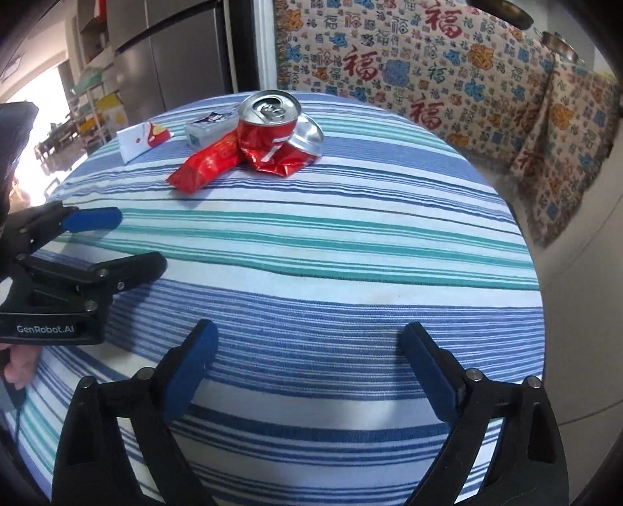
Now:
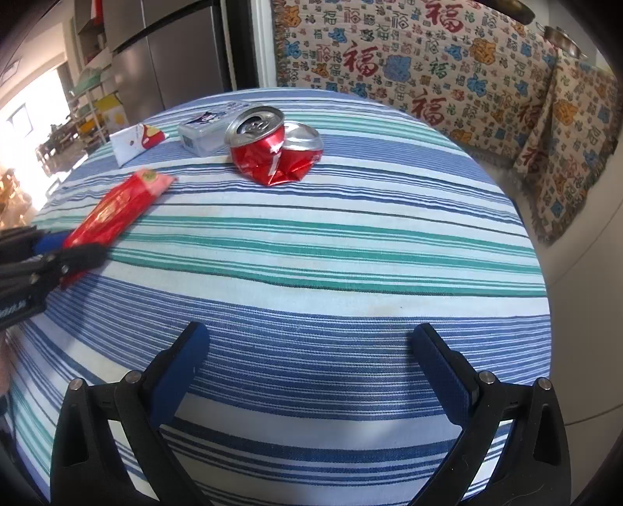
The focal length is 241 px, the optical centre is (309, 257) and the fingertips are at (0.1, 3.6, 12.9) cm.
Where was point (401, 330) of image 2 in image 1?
[400, 316]
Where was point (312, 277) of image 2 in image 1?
[317, 267]
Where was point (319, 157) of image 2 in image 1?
[322, 158]
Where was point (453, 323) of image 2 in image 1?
[449, 311]
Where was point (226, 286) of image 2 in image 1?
[234, 275]
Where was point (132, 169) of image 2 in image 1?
[139, 165]
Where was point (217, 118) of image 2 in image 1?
[223, 118]
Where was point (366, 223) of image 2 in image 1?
[367, 219]
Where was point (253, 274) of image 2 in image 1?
[260, 264]
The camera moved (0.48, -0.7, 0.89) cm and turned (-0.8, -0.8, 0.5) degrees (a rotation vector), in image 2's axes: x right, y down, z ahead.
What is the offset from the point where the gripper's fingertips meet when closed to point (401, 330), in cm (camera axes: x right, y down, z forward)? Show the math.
Same point in image 1: (400, 316)
Lens distortion: too large to triangulate
Estimated depth: about 10.9 cm
Right of the camera: about 4.5 cm
Down from the camera: about 3.6 cm
From the fingertips = (right, down, depth) - fingertips = (4.5, 3.6, 10.9) - (0.1, 3.6, 12.9) = (4.4, 0.0, -2.0) cm
Is that point where the fingertips would close? maybe
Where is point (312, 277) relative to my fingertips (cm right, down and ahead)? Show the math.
Same point in image 1: (317, 267)
Lens distortion: small
Without the rotation = (317, 267) rotated by (0.8, 0.8, -0.5) degrees = (320, 264)
Parallax in y = 264 - 277 = -13 px
Pixels from centre = 264 - 257 = 7 px
Depth = (focal length * move down - pixels from centre * move ahead) / parallax = (241 * (-0.7) - 7 * 0.89) / (-13) = (-168.7 - 6.23) / (-13) = -174.93 / (-13) = 13.5 cm
Right of the camera = (x - centre x) * depth / focal length = (312 - 309) * 13.5 / 241 = 0.2 cm
Down from the camera = (y - centre y) * depth / focal length = (277 - 257) * 13.5 / 241 = 1.1 cm
From the fingertips = (right, down, depth) - fingertips = (0.2, 1.1, 13.5) - (0.1, 3.6, 12.9) = (0.1, -2.5, 0.6) cm
Is that point where the fingertips would close? no
